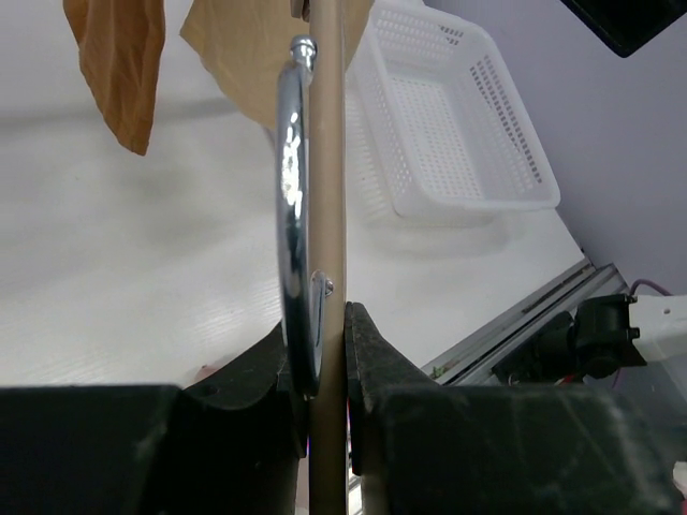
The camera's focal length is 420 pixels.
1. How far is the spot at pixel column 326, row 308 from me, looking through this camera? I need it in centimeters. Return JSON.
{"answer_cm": 11.0}
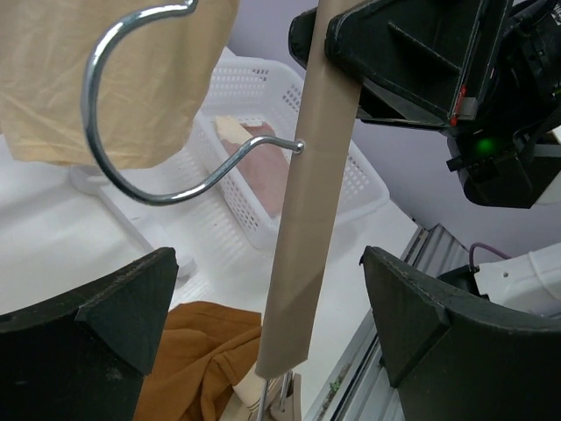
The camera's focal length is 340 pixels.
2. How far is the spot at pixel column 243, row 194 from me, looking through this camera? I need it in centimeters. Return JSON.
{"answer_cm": 42.9}
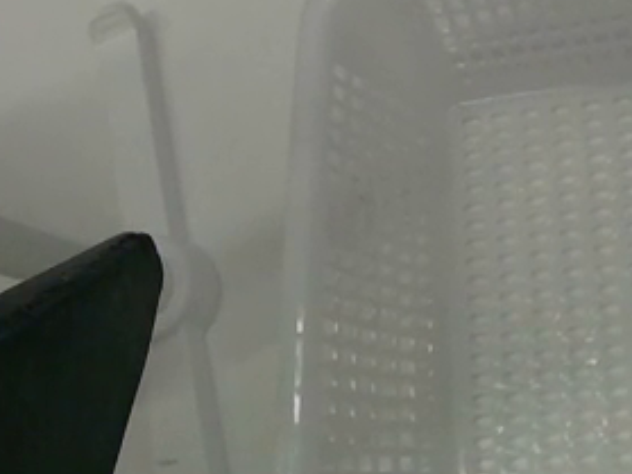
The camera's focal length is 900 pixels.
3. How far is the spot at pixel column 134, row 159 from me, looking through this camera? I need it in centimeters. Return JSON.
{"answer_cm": 52.9}
